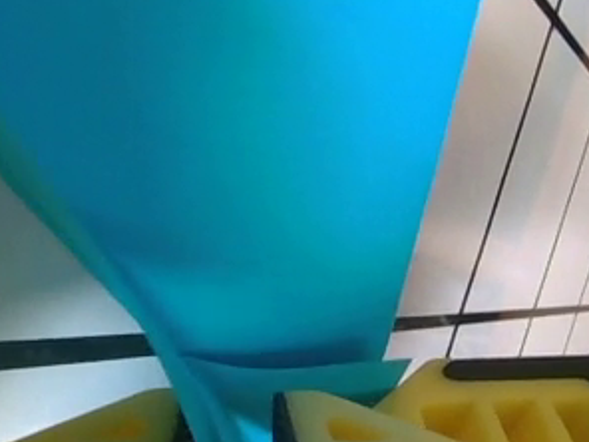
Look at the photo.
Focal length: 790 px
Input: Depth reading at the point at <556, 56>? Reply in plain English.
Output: The estimated depth of the point at <556, 56> from the camera is 10.4 inches.
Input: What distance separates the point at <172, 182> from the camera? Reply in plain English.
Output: From where the picture was taken, the point at <172, 182> is about 3.8 inches away.
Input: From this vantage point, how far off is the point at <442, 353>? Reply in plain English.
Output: In camera coordinates, the point at <442, 353> has a depth of 10.1 inches.
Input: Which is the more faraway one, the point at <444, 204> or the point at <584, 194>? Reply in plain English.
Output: Of the point at <444, 204> and the point at <584, 194>, the one farther from the camera is the point at <584, 194>.
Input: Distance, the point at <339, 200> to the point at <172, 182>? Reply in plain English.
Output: The Euclidean distance from the point at <339, 200> to the point at <172, 182> measures 1.0 inches.
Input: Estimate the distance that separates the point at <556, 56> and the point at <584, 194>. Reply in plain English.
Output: Taking depth into account, the point at <556, 56> and the point at <584, 194> are 4.6 inches apart.
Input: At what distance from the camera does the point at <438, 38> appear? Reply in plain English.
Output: The point at <438, 38> sits 3.6 inches from the camera.
